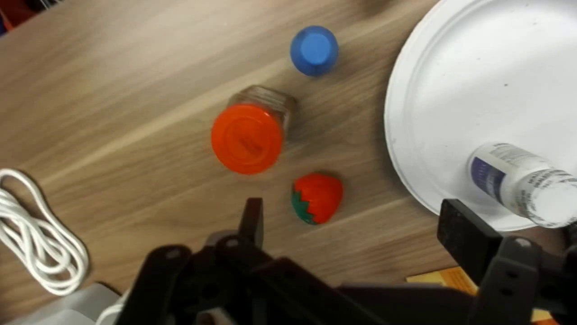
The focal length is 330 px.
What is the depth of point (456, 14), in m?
0.262
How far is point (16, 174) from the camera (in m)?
0.334
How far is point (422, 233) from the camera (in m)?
0.331
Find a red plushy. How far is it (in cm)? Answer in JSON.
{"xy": [319, 198], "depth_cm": 28.2}
